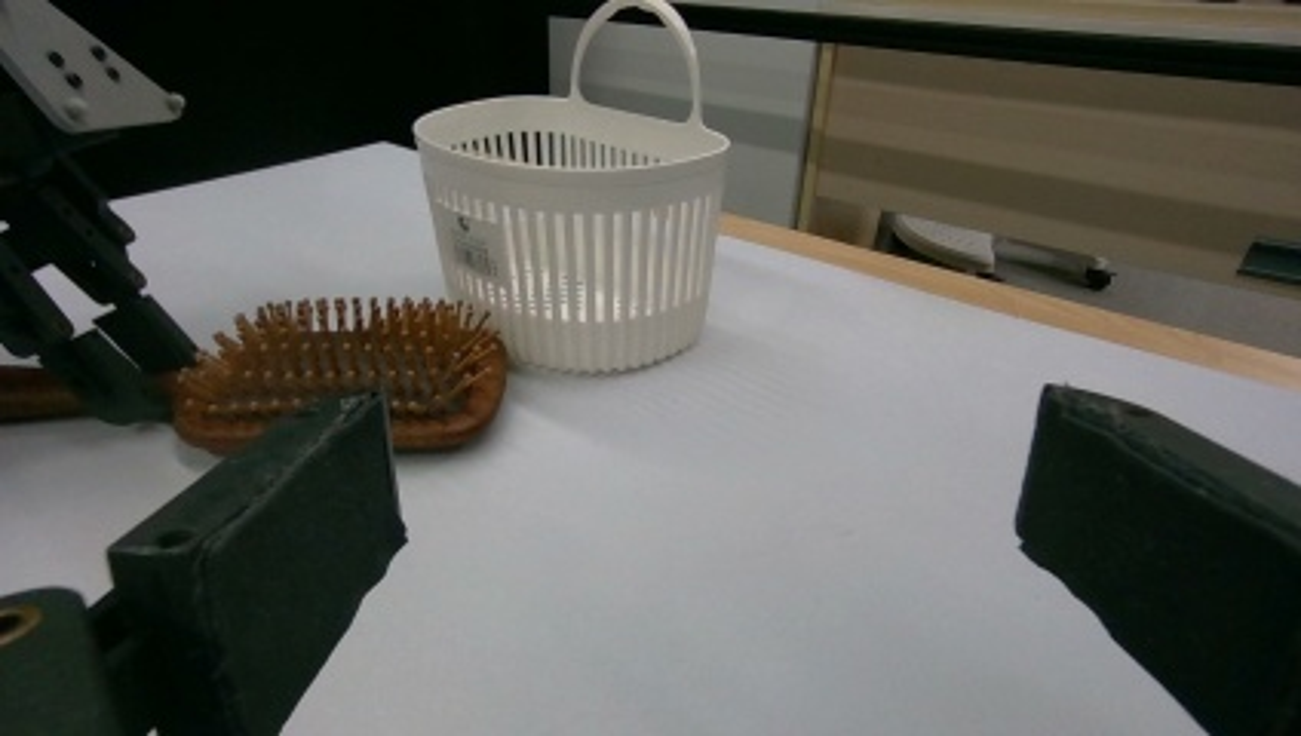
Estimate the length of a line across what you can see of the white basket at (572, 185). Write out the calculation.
Physical size ≈ 14.2 cm
Opposite edges: (440, 251), (729, 146)
Size in pixels = sqrt((729 - 440)^2 + (251 - 146)^2) = 307 px
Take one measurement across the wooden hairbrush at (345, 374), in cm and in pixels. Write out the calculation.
Physical size ≈ 13.4 cm
Opposite edges: (178, 377), (504, 372)
Size in pixels = sqrt((504 - 178)^2 + (377 - 372)^2) = 326 px
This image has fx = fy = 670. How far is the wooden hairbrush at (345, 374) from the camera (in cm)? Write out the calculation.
Depth = focal length * physical size / size in pixels = 670 * 13.4 / 326 = 27.5 cm
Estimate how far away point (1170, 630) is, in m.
0.072
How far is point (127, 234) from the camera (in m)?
0.287
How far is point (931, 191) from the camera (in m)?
1.380
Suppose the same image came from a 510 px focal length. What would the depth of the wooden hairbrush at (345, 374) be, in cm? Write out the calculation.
Depth = focal length * physical size / size in pixels = 510 * 13.4 / 326 = 21.0 cm
